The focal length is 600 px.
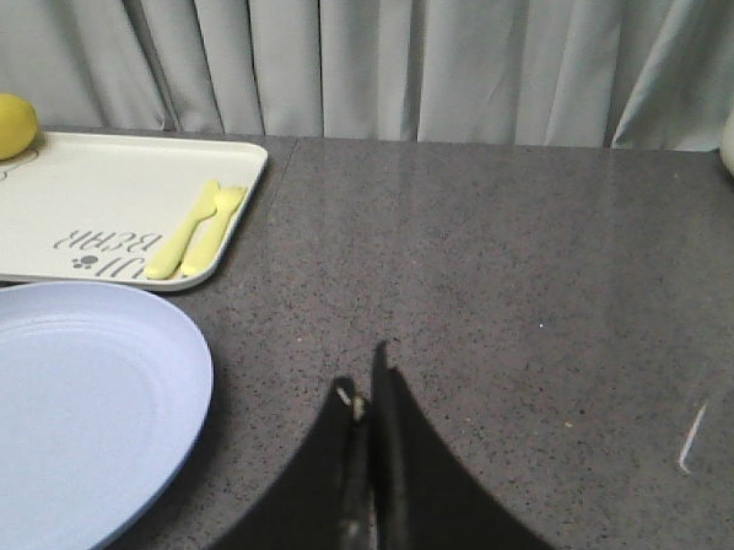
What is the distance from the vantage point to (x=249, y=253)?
50.2cm

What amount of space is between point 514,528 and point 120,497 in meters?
0.297

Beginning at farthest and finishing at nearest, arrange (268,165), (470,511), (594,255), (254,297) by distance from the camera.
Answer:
(268,165) > (594,255) > (254,297) > (470,511)

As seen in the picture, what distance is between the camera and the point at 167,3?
0.628 m

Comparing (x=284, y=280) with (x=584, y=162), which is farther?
(x=584, y=162)

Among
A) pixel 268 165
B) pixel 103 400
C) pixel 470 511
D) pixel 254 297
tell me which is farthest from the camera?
pixel 268 165

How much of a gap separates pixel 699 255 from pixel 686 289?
0.184 feet

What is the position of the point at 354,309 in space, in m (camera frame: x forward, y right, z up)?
(0.446, -0.010, -0.026)

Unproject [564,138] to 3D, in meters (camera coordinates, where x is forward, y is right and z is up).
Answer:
(0.693, 0.225, 0.157)

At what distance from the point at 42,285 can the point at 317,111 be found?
0.380m

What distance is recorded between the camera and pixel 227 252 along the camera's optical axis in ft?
1.651

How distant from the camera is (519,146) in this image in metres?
0.698

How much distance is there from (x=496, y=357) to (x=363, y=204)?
227 mm

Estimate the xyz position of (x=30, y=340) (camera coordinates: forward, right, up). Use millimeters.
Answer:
(401, -223, -43)

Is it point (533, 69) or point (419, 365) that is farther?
point (533, 69)

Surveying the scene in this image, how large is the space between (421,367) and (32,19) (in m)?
0.583

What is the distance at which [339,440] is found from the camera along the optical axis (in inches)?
3.48

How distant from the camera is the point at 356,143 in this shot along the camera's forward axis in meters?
0.696

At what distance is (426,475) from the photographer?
3.12 inches

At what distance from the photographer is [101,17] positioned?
643mm

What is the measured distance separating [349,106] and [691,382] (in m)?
0.448

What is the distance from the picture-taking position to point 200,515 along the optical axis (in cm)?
31.3

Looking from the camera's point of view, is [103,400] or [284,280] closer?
[103,400]
